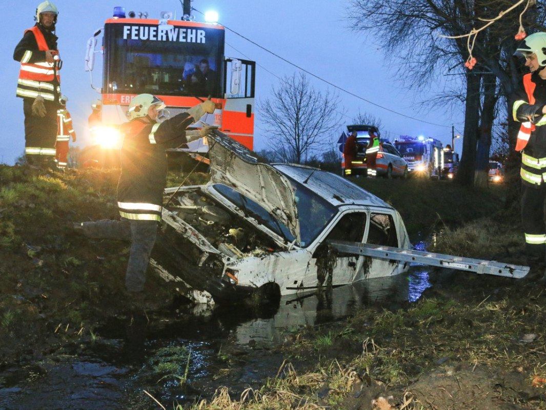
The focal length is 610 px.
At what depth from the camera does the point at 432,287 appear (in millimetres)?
7771

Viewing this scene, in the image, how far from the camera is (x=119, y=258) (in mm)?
6892

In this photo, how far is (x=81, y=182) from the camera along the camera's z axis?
29.2ft

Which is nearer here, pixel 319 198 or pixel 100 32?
pixel 319 198

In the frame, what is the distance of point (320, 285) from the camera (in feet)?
23.2

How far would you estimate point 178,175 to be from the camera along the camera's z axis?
1144cm

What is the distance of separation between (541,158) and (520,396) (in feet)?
10.5

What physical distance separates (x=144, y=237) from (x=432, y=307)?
278 centimetres

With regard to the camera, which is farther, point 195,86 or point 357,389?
point 195,86

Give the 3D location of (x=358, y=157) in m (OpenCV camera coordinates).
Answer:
(3.09, -1.71, 22.29)

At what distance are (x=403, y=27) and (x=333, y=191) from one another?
10.9m

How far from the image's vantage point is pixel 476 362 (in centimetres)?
357

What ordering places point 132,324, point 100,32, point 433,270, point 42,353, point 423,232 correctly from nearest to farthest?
point 42,353 → point 132,324 → point 433,270 → point 100,32 → point 423,232

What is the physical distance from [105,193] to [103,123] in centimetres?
384

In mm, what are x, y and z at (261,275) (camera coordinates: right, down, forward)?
(-112, 701, 6133)

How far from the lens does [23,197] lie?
7.37 meters

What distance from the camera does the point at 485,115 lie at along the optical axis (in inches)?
941

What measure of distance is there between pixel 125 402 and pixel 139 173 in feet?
8.42

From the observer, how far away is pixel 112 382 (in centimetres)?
413

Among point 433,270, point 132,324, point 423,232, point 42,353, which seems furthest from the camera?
point 423,232

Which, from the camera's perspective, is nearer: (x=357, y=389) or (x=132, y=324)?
(x=357, y=389)

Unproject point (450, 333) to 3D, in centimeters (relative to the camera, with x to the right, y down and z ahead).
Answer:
(129, 93, 447)

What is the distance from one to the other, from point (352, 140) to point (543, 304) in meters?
16.7
